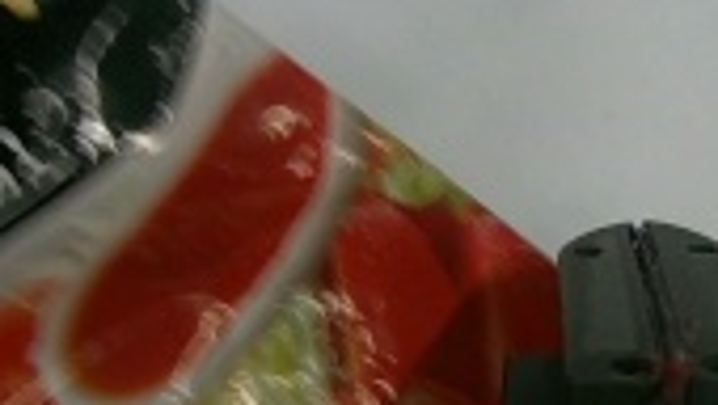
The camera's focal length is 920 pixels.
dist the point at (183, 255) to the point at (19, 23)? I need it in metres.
0.035 m
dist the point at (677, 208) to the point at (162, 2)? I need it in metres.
0.079 m
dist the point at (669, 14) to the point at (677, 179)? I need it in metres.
0.030 m
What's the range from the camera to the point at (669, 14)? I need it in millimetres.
151 mm
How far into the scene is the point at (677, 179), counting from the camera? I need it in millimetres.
140 mm
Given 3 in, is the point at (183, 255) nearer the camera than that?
no
